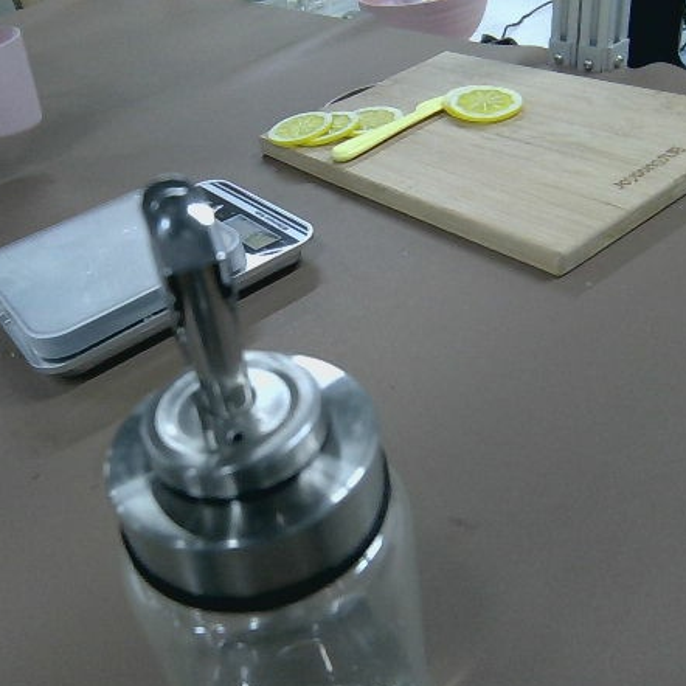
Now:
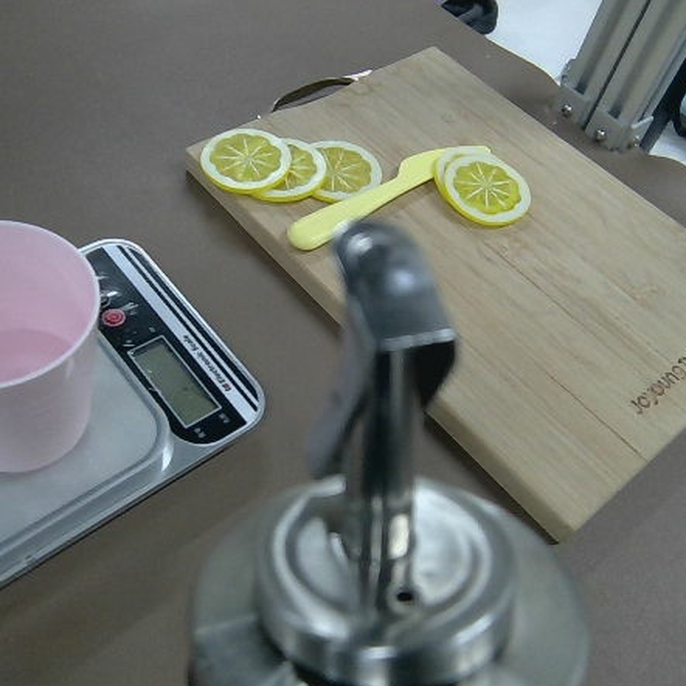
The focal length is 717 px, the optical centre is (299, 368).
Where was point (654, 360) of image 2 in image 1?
[635, 161]
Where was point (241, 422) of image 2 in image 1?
[296, 242]
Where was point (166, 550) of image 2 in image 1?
[248, 324]
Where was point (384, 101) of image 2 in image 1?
[406, 84]
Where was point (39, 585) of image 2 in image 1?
[160, 351]
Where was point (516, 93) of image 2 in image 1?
[516, 62]
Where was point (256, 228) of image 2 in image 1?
[310, 163]
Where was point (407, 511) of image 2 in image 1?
moved
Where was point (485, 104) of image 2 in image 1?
[487, 69]
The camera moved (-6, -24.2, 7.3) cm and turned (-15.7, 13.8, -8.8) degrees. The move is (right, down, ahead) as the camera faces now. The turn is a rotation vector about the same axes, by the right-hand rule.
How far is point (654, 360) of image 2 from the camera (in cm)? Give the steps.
In image 1: (635, 161)
Lens distortion: small
Without the rotation = (635, 161) rotated by (15.7, -13.8, 8.8) degrees = (510, -1)
Shift in y = -1 − 360 = -361 px
Pixels from centre = -1 − 368 = -369 px
Depth = (focal length × move down − pixels from centre × move ahead) ÷ shift = (717 × (-24.2) − (-369) × 7.3) ÷ (-361) = (-17351.4 − (-2693.7)) ÷ (-361) = -14657.7 ÷ (-361) = 40.6 cm
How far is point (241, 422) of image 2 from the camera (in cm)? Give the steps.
In image 1: (296, 242)
Lens distortion: small
Without the rotation = (296, 242) rotated by (15.7, -13.8, 8.8) degrees = (149, 3)
Shift in y = 3 − 422 = -419 px
Pixels from centre = 3 − 368 = -365 px
Depth = (focal length × move down − pixels from centre × move ahead) ÷ shift = (717 × (-24.2) − (-365) × 7.3) ÷ (-419) = (-17351.4 − (-2664.5)) ÷ (-419) = -14686.9 ÷ (-419) = 35.1 cm
